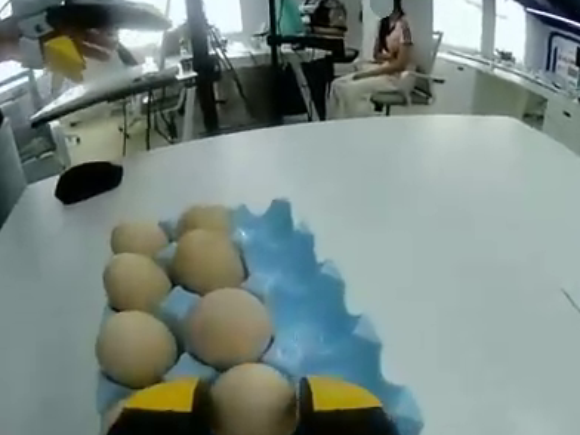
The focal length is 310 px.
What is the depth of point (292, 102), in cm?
202.7
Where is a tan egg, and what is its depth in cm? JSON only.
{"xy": [230, 323], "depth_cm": 13.6}
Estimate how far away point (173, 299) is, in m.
0.170
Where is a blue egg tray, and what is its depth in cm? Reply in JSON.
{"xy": [323, 341], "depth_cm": 15.9}
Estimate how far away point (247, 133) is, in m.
0.490
